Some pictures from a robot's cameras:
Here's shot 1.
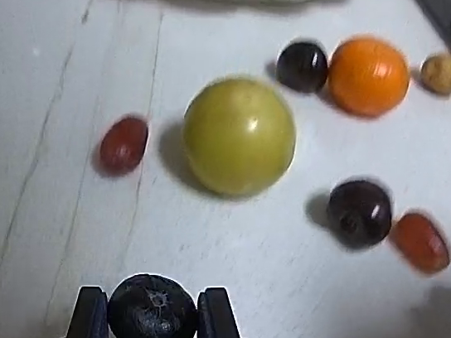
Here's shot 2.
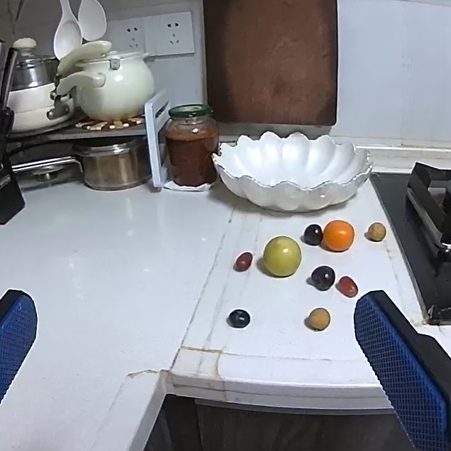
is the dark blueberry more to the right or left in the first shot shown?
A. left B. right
A
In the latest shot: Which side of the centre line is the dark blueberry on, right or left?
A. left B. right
B
